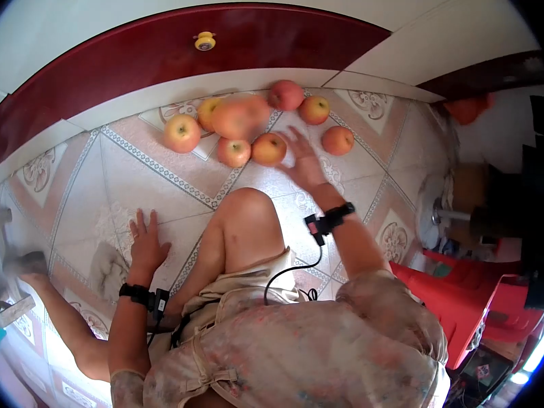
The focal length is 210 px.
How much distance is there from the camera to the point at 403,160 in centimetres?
72.5

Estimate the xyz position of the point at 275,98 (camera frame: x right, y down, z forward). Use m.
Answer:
(0.012, -0.276, 0.503)

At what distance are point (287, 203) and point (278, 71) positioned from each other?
1.205 ft

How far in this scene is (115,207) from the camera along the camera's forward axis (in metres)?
0.46

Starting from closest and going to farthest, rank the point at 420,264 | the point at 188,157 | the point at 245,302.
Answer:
the point at 245,302, the point at 188,157, the point at 420,264

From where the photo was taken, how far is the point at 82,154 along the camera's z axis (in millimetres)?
405

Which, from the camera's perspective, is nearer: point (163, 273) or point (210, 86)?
point (210, 86)

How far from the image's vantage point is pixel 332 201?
41.3 centimetres

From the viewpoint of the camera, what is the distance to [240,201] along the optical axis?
16.66 inches

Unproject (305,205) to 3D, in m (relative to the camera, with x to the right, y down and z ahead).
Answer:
(0.096, 0.003, 0.599)

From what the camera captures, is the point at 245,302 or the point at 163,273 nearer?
the point at 245,302

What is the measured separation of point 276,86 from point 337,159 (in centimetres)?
29.0

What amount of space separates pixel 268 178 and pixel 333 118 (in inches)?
11.50

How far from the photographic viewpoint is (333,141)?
54.8 cm

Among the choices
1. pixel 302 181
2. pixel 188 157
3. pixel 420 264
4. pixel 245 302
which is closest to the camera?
pixel 245 302

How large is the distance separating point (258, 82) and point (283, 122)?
133mm

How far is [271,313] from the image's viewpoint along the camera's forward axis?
0.771 ft

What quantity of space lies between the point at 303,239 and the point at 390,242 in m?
0.39

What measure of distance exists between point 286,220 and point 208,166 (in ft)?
0.84

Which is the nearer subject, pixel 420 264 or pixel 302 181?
pixel 302 181

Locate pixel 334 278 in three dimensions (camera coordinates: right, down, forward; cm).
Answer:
(21.2, 24.9, 65.0)

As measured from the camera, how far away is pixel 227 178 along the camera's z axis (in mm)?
534

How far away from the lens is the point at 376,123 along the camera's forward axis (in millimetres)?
670
